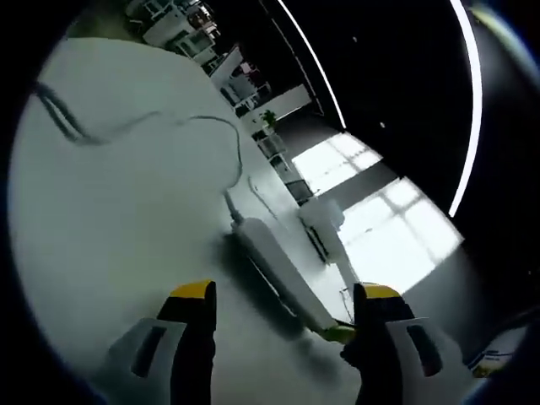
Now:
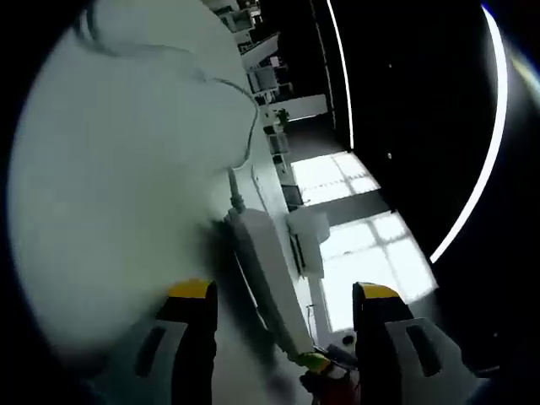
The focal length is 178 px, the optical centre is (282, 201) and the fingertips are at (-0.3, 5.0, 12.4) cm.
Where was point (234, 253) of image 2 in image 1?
[249, 257]
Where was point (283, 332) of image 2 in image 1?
[306, 315]
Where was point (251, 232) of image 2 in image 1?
[253, 239]
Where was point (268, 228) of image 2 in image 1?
[266, 232]
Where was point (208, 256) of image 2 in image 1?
[225, 263]
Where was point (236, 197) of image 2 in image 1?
[234, 213]
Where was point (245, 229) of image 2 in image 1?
[247, 237]
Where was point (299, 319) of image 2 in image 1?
[317, 303]
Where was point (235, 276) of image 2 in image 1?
[255, 275]
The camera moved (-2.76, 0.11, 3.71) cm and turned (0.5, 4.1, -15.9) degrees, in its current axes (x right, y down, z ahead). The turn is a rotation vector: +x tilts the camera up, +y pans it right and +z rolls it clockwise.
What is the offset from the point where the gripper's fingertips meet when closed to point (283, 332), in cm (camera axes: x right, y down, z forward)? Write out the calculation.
In image 1: (306, 315)
Lens distortion: too large to triangulate
Depth by eye: about 15.0 cm
Right of the camera: about 0.1 cm
Down from the camera: about 13.7 cm
Offset = (right, down, depth) - fingertips = (0.1, 13.7, 15.0) - (-0.3, 5.0, 12.4) = (0.4, 8.7, 2.6) cm
Between the fingers? no
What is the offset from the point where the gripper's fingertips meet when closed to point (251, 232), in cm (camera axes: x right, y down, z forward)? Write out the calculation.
In image 1: (253, 239)
Lens distortion: small
Corrected for the turn = (253, 239) rotated by (-0.5, -4.1, 15.9) degrees = (230, 230)
Parallax in x = 230 - 251 = -21 px
Pixels from centre = 230 - 282 = -52 px
Depth = (focal length * move right - pixels from centre * move ahead) / parallax = (178 * (-2.76) - (-52) * 3.71) / (-21) = (-491.28 - (-192.92)) / (-21) = -298.36 / (-21) = 14.2 cm
Right of the camera = (x - centre x) * depth / focal length = (251 - 282) * 14.2 / 178 = -2.5 cm
Down from the camera = (y - centre y) * depth / focal length = (232 - 201) * 14.2 / 178 = 2.5 cm
Offset = (right, down, depth) - fingertips = (-2.5, 2.5, 14.2) - (-0.3, 5.0, 12.4) = (-2.2, -2.5, 1.8) cm
Between the fingers? no
